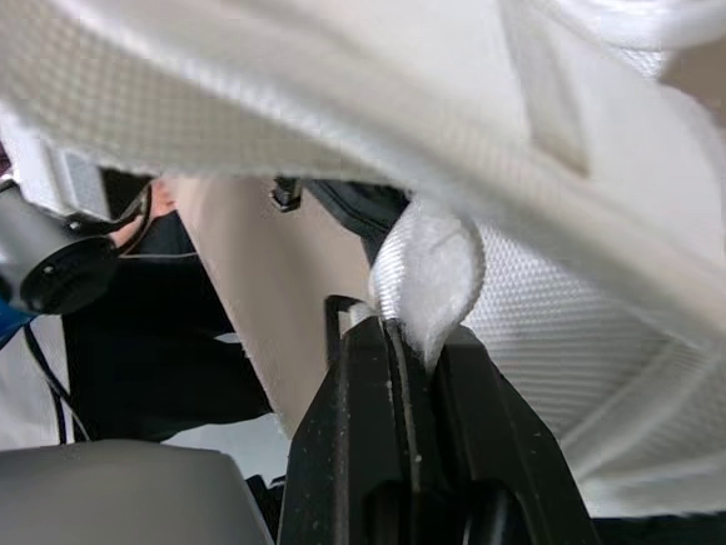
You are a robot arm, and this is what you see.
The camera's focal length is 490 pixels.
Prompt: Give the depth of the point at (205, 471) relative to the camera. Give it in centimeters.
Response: Depth: 32.2 cm.

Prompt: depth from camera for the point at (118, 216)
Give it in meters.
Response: Estimated at 0.176 m.

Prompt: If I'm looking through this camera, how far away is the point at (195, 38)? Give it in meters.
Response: Its depth is about 0.064 m.

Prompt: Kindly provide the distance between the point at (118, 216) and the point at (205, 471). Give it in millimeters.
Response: Just about 213 mm.

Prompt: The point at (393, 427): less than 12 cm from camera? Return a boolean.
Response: true

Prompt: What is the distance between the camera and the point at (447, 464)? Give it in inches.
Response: It's roughly 2.4 in from the lens.

